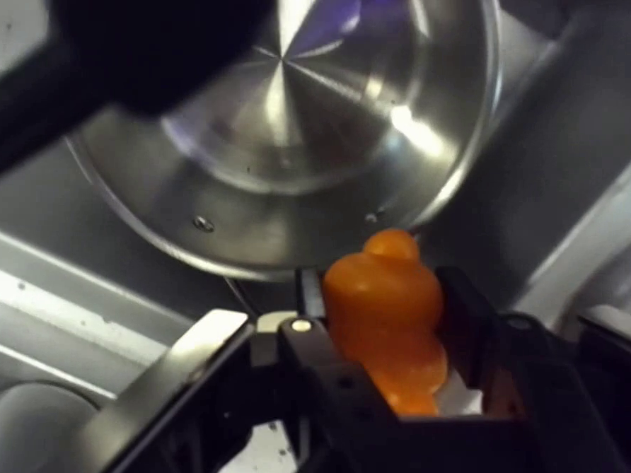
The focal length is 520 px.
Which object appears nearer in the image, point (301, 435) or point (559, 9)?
point (301, 435)

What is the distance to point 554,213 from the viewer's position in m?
0.163

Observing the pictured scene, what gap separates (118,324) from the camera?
182 mm

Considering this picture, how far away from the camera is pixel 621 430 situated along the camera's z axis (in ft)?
0.395

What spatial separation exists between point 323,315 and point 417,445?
5.8 cm

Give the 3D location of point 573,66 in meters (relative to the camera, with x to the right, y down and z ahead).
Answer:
(0.091, -0.060, 0.188)

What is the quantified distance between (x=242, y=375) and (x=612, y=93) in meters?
0.141

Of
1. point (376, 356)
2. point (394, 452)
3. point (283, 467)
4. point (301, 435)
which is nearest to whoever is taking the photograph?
point (394, 452)

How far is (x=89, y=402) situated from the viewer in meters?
0.187

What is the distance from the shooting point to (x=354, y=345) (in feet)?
0.489

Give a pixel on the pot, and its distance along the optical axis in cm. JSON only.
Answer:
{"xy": [286, 165], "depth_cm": 21.0}

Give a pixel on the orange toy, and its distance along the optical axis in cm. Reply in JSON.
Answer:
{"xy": [385, 320], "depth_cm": 14.7}

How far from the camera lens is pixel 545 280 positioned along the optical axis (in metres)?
0.162

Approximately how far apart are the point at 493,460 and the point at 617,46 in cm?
14.8

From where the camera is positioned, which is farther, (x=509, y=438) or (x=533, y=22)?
(x=533, y=22)

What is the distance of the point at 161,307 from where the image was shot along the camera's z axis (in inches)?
7.03

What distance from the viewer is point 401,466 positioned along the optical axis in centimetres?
7.3

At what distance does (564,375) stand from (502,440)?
2.0 cm

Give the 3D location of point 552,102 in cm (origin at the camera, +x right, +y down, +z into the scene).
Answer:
(8.4, -4.8, 18.8)
